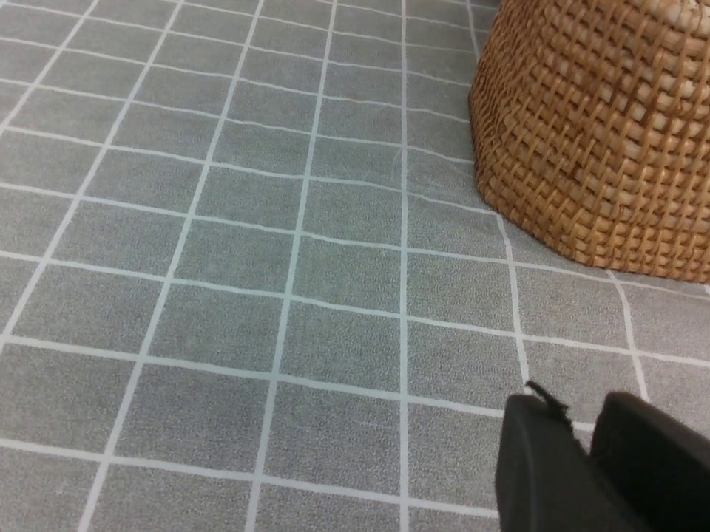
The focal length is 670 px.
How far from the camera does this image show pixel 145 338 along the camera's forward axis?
0.230 meters

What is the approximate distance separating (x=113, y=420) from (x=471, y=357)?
0.130 meters

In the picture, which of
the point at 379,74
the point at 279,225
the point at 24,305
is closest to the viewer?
the point at 24,305

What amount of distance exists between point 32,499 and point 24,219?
0.388ft

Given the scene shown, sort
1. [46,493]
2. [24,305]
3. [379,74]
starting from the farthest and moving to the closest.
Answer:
[379,74]
[24,305]
[46,493]

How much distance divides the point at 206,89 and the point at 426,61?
0.145 meters

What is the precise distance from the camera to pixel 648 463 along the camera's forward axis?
0.334ft

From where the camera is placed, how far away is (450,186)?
0.329m

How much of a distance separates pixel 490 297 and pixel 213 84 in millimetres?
183

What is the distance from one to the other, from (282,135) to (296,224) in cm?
6.4

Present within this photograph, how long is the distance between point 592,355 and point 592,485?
19.3cm

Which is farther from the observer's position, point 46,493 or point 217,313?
point 217,313

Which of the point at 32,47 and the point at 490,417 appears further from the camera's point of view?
the point at 32,47

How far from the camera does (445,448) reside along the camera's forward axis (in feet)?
0.737

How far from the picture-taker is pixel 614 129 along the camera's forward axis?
10.60 inches

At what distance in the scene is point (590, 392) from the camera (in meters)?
0.256

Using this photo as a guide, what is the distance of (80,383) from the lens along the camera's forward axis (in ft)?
0.697

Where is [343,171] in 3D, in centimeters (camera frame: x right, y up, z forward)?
(-0.6, 4.5, 31.9)

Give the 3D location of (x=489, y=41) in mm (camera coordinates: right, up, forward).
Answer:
(73, 122, 370)

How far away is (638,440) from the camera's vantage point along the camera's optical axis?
10.5cm

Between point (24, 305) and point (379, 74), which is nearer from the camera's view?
point (24, 305)

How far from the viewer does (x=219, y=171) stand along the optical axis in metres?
0.301

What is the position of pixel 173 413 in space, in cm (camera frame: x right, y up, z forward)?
(-5.8, -4.8, 21.2)
